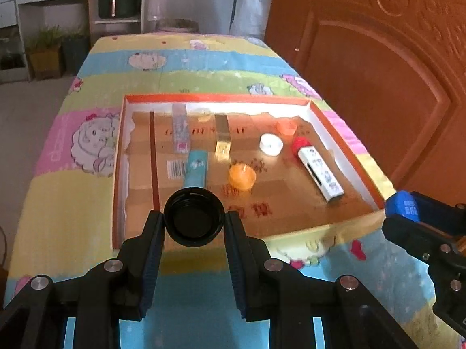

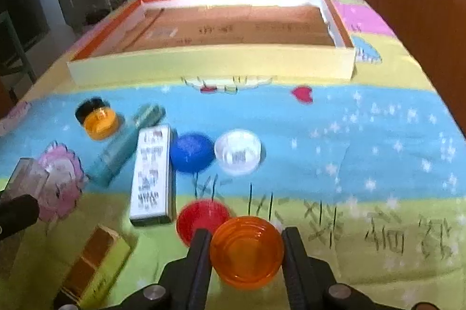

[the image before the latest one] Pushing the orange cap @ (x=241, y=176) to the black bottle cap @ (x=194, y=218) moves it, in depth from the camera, closer
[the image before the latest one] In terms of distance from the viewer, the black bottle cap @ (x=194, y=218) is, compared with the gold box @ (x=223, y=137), closer.
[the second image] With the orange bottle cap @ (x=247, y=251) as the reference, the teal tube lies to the left in the picture.
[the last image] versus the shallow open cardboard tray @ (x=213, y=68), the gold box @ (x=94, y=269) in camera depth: closer
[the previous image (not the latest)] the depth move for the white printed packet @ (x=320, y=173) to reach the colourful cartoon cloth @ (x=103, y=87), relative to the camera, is farther
